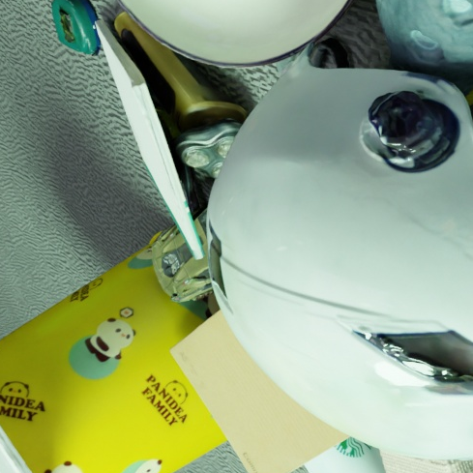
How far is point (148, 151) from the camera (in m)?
0.74
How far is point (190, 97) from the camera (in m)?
0.67
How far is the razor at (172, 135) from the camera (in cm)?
78.8
